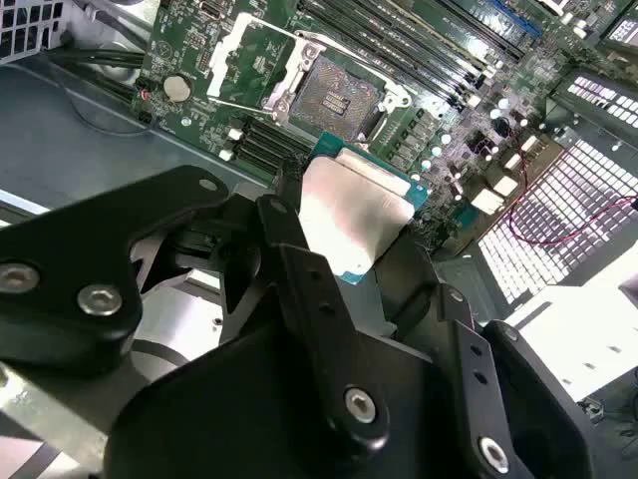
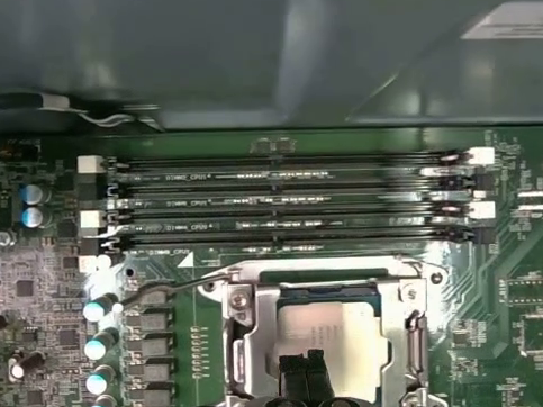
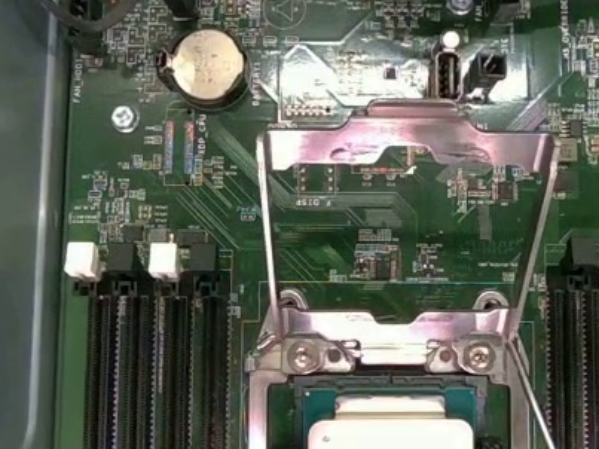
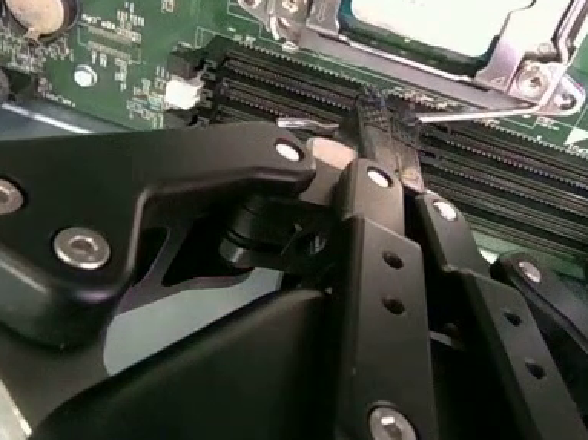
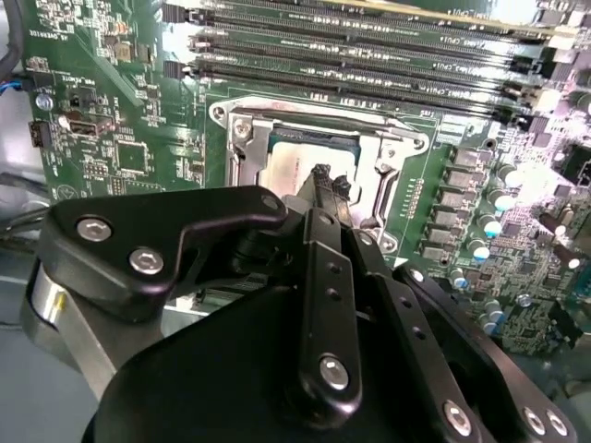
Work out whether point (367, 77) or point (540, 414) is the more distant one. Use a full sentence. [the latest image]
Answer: Comparing point (367, 77) with point (540, 414), the object at greater depth is point (367, 77).
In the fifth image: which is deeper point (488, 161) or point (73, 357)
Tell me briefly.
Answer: For point (488, 161) versus point (73, 357), the deeper object is point (488, 161).
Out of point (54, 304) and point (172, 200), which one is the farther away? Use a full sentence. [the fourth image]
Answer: Of the two, point (54, 304) and point (172, 200), the farther is point (172, 200).
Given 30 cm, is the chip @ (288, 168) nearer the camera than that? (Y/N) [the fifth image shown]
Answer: Y
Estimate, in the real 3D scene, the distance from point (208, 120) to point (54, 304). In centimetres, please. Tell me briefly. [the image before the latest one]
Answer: Point (208, 120) and point (54, 304) are 13.3 cm apart.
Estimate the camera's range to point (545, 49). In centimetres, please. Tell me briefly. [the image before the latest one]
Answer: The camera depth at point (545, 49) is 15.4 cm.
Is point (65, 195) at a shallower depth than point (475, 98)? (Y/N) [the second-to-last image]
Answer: Y
